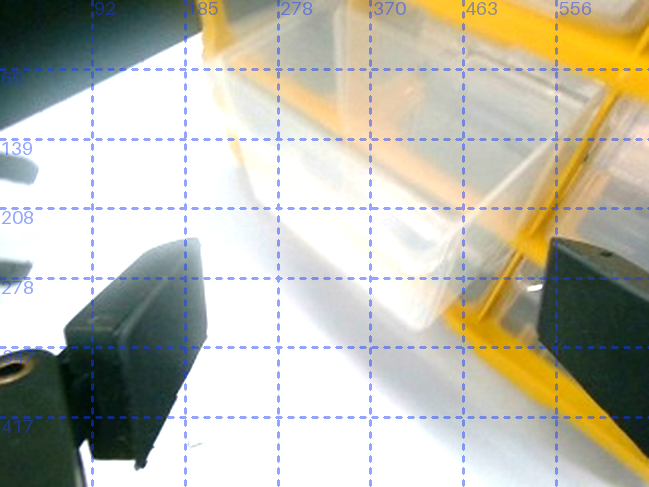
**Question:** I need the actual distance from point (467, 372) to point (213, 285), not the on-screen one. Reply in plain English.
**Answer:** The distance of point (467, 372) from point (213, 285) is about 19.5 centimetres.

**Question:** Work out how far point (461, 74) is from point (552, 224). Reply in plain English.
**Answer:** Point (461, 74) and point (552, 224) sit about 8.0 centimetres from each other.

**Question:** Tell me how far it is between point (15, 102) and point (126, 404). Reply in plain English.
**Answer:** The estimated distance from point (126, 404) to point (15, 102) is 53.3 centimetres.

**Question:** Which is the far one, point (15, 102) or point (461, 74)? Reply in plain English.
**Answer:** Out of point (15, 102) and point (461, 74), the one further from the camera is point (15, 102).

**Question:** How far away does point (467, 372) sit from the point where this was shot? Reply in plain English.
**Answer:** From where the picture was taken, point (467, 372) is about 29.5 centimetres away.

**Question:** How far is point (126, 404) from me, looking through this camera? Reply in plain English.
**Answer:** The estimated depth of point (126, 404) from the camera is 6.7 centimetres.

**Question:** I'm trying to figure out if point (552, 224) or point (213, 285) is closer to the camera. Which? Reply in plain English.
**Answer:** Of point (552, 224) and point (213, 285), the camera is closer to point (552, 224).

